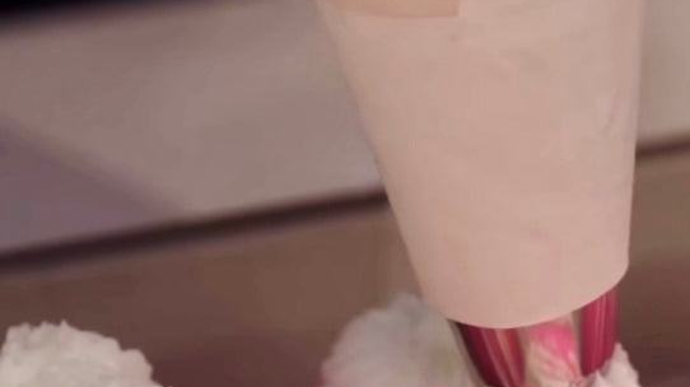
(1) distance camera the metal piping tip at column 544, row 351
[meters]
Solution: ~0.352 meters
